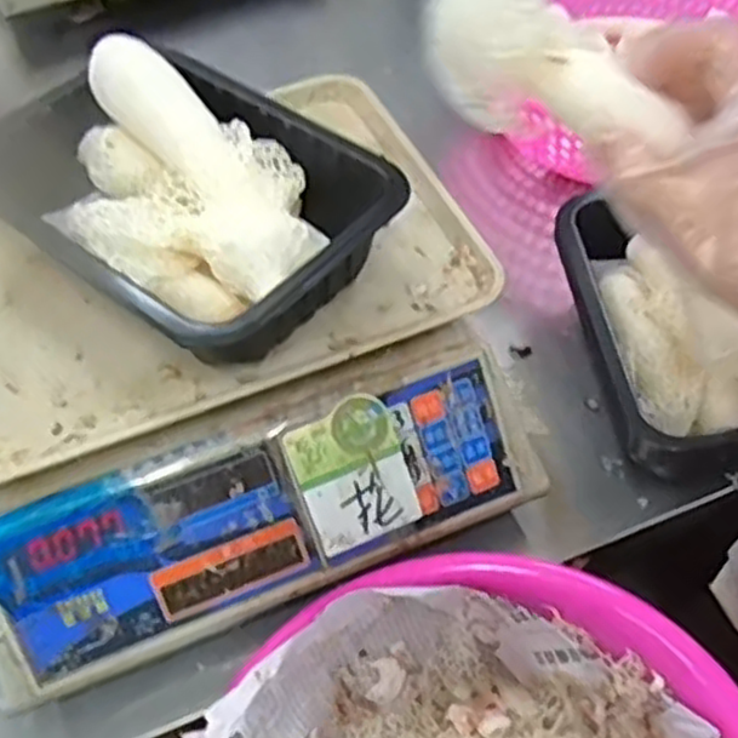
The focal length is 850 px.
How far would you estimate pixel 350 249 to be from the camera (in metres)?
0.462

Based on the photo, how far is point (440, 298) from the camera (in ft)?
1.586

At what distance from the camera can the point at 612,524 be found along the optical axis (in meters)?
0.523

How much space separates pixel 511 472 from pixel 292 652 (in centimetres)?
16.3

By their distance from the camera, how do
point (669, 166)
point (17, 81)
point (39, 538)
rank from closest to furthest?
point (669, 166) < point (39, 538) < point (17, 81)

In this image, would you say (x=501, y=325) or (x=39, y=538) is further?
(x=501, y=325)

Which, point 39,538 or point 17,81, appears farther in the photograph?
point 17,81

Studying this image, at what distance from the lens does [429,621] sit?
477 mm

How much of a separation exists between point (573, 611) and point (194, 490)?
8.57 inches

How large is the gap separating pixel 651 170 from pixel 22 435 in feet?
1.054

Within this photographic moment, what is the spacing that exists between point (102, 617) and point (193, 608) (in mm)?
47

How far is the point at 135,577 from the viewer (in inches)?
17.43

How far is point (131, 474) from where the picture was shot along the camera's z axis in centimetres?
43.9

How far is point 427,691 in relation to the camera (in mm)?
464

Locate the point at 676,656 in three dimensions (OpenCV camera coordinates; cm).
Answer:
(16.2, 15.2, 43.0)

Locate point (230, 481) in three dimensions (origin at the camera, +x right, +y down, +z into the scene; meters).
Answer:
(-0.073, 0.062, 0.451)

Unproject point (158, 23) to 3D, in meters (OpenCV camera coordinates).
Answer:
(-0.203, -0.328, 0.874)

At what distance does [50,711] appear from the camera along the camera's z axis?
46.0 centimetres

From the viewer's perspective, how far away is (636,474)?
53.8 centimetres

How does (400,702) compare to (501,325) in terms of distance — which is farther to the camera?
(501,325)

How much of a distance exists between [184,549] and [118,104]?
0.248 meters

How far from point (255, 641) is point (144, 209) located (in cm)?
24.5

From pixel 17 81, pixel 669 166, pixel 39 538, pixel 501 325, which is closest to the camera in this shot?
pixel 669 166
